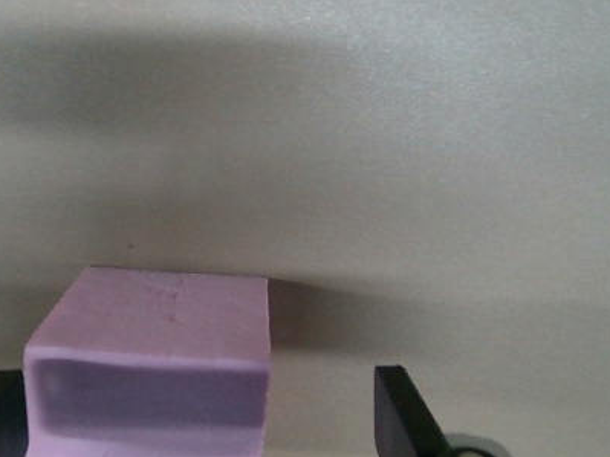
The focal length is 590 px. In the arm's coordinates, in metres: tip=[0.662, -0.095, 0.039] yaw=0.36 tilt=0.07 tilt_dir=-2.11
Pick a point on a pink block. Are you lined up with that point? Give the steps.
Pink block: at (147, 367)
Going straight down, the gripper lands at: (201, 375)
Error right in the image ≈ -0.011 m
Error up in the image ≈ 0.011 m
Image right, in the arm's axes = (cos(yaw), sin(yaw)) = (cos(0.36), sin(0.36)) = (0.936, 0.352)
Image up, in the arm's axes = (-sin(yaw), cos(yaw)) = (-0.352, 0.936)
Move = error right * image right + error up * image up = -0.011 * (0.936, 0.352) + 0.011 * (-0.352, 0.936) = (-0.014, 0.006) m
Target = tip + move = (0.662, -0.095) + (-0.014, 0.006) = (0.648, -0.089) m
Distance to move = sqrt((-0.014)^2 + 0.006^2) = 0.015 m
Lined up (within 0.02 m)? 0.015 < 0.02, so yes
